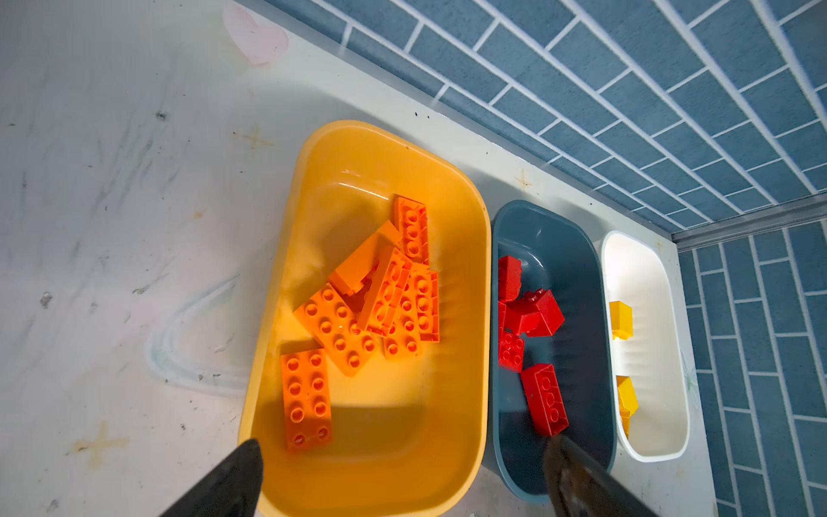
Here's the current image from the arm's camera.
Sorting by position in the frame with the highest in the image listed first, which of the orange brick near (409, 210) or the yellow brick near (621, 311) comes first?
The orange brick
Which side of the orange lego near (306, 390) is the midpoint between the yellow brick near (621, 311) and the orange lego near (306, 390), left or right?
Right
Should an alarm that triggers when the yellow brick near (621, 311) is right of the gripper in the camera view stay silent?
No
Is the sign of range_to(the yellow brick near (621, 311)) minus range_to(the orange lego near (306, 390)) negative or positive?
Positive
